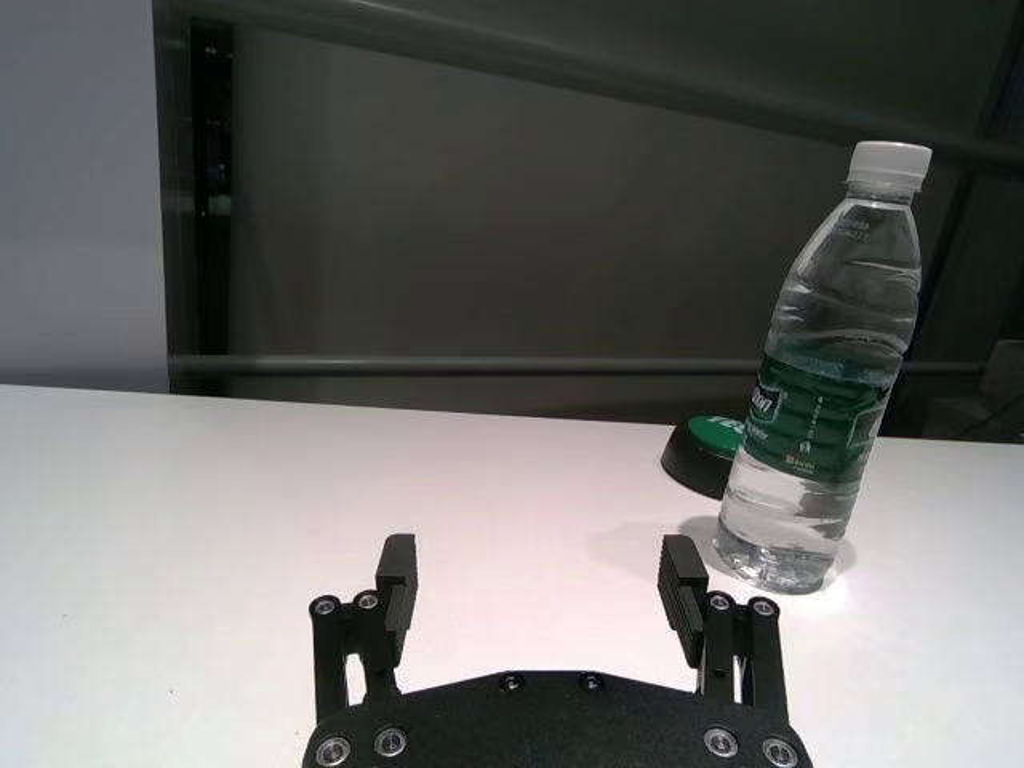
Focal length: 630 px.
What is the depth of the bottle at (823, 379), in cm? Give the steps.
Physical size ≈ 21.7 cm
Opposite edges: (754, 583), (903, 144)
Size in pixels = √((903 − 754)² + (583 − 144)²) = 464 px
Distance = focal length × physical size / size in pixels = 630 × 21.7 / 464 = 29.5 cm
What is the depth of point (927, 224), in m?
1.24
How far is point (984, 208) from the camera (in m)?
1.28
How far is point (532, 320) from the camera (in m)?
0.95
